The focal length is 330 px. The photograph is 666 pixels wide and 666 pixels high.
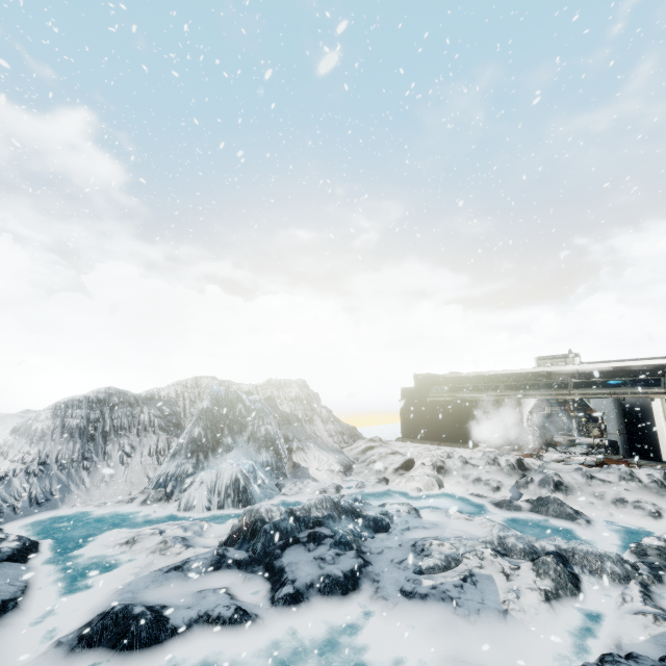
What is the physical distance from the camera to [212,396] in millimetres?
20891

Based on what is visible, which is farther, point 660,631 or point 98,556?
point 98,556

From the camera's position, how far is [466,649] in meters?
5.88

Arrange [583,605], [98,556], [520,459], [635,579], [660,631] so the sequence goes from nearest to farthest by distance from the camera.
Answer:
[660,631], [583,605], [635,579], [98,556], [520,459]

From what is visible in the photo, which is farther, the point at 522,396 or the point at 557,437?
the point at 557,437

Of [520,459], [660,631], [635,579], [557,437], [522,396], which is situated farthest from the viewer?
[557,437]

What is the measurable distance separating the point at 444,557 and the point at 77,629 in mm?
7996

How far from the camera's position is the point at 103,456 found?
1716 cm

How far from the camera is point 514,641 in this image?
19.9 ft

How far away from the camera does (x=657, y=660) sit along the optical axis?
5.38 m

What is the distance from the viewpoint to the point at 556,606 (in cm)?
686

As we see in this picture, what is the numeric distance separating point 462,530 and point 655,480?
25.5ft

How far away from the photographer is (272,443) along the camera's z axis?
1902cm

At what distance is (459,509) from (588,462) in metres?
6.59

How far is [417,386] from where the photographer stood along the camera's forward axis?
26.4 m

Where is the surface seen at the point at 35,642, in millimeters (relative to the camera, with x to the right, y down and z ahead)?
(-5785, 6028, 6484)

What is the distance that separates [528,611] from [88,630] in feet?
27.9

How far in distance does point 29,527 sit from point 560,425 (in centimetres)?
3045

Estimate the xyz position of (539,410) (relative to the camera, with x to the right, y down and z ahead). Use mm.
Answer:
(16661, 6253, 26859)

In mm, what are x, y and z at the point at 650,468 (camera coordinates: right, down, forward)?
(13008, 5556, 13625)

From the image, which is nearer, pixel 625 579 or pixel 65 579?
pixel 625 579

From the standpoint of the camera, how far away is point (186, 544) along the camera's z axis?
9867mm

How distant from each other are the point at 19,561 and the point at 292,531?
7.54 meters
